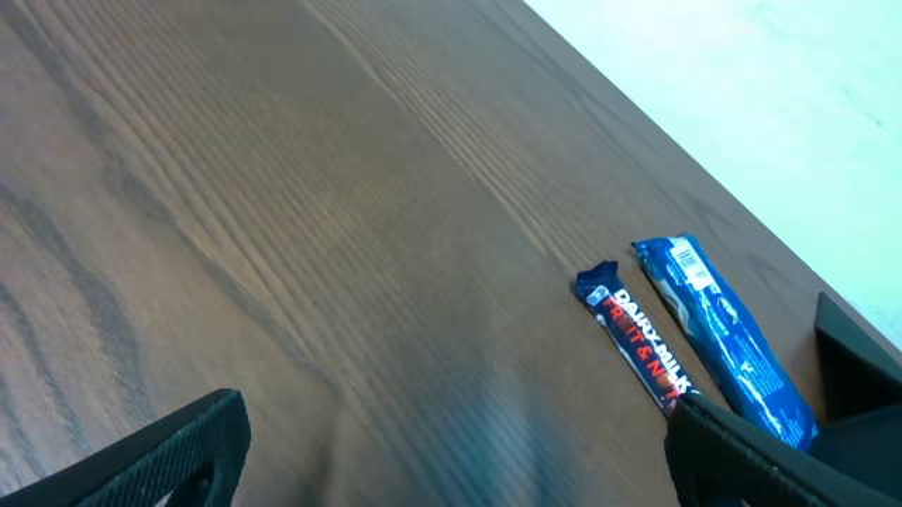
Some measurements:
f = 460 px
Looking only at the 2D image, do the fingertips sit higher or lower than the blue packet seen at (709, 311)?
Lower.

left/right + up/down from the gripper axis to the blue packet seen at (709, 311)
Right by 18.6 centimeters and down by 11.1 centimeters.

